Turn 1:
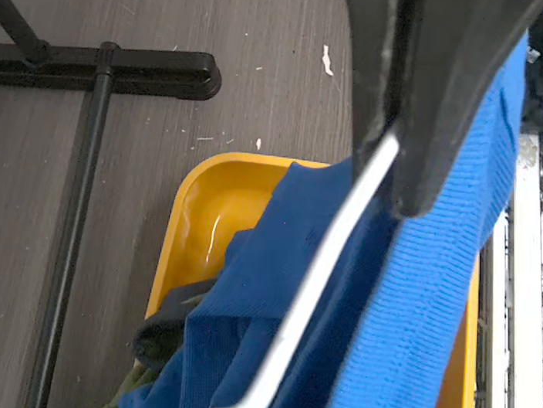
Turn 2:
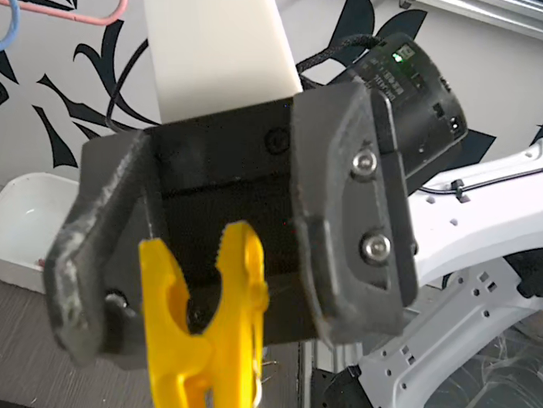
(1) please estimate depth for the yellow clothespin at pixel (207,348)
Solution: 8.2 cm
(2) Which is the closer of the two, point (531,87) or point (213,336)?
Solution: point (213,336)
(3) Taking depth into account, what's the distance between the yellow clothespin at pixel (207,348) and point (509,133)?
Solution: 74.6 cm
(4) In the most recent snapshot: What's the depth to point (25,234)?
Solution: 72.1 cm
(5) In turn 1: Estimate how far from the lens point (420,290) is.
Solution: 12.5 cm
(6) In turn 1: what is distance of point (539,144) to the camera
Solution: 52.3 cm
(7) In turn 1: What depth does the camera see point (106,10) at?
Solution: 58.1 cm
